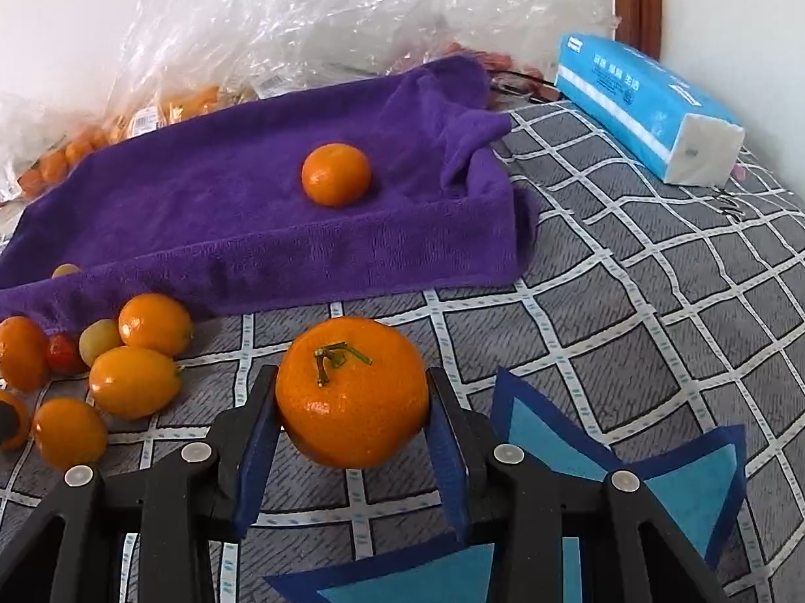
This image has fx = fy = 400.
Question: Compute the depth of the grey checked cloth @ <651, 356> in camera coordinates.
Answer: 0.119 m or so.

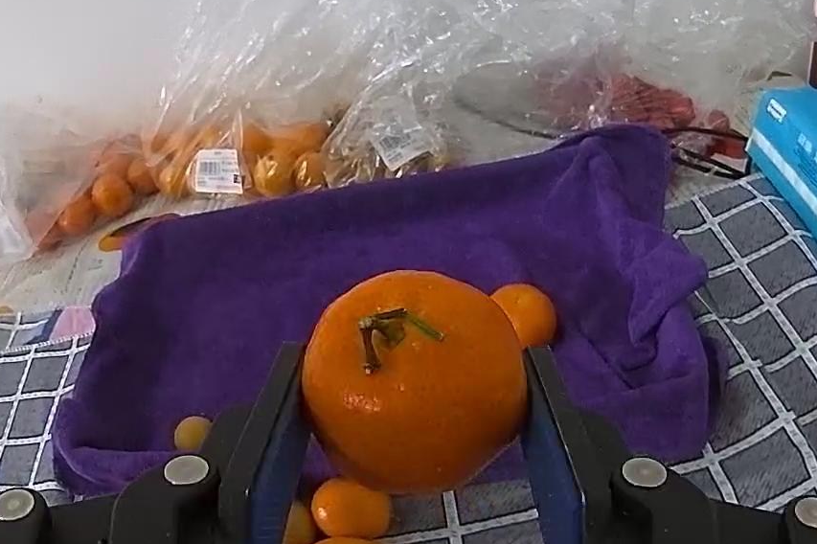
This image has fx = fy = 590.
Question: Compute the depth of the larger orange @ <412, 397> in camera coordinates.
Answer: 0.088 m or so.

